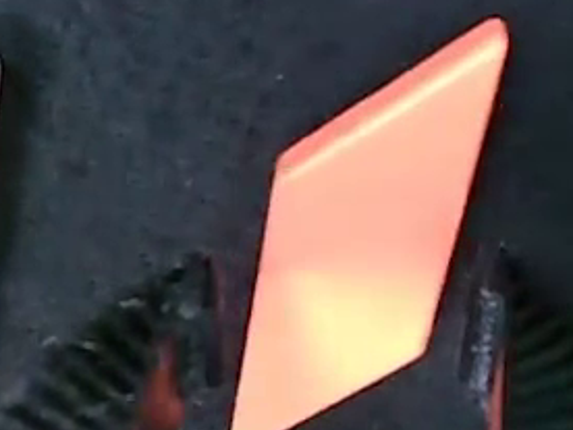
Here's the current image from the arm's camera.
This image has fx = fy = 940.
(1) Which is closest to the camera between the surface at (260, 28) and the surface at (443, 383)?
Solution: surface at (260, 28)
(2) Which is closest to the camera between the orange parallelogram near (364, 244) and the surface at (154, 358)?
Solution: surface at (154, 358)
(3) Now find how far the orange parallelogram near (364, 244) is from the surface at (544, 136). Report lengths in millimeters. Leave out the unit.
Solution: 30
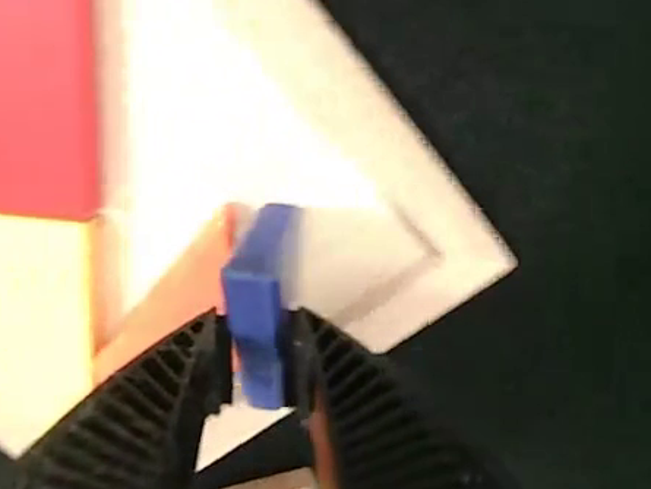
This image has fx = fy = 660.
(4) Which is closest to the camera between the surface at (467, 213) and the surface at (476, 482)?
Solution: surface at (476, 482)
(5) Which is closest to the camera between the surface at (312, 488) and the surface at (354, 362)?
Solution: surface at (354, 362)
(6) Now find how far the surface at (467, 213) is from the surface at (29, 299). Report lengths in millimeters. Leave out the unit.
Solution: 96
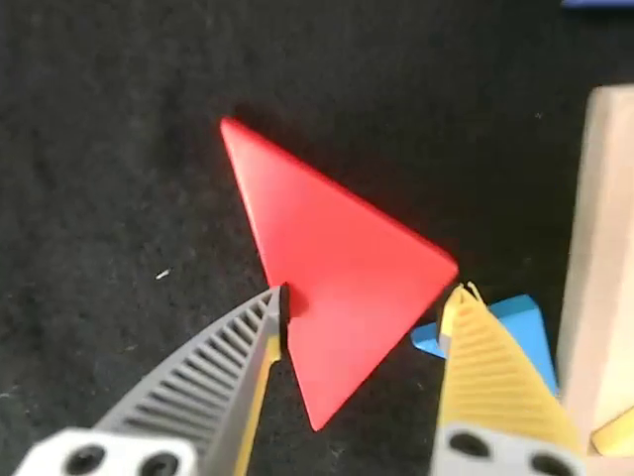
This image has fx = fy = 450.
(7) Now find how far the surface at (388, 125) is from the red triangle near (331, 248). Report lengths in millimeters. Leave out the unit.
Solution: 32
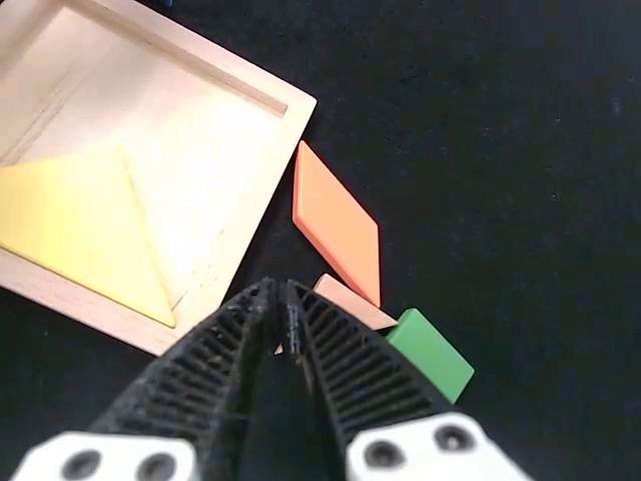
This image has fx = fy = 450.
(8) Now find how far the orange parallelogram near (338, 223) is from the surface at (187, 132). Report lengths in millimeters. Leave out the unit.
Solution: 71
